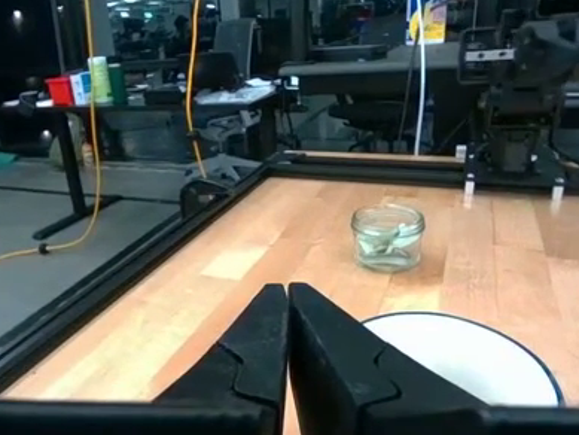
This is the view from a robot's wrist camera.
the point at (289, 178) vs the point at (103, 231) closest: The point at (289, 178).
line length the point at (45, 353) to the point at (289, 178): 51 centimetres.
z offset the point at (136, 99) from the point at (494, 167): 164 centimetres.
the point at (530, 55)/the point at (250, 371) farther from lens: The point at (530, 55).
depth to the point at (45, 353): 37 centimetres.
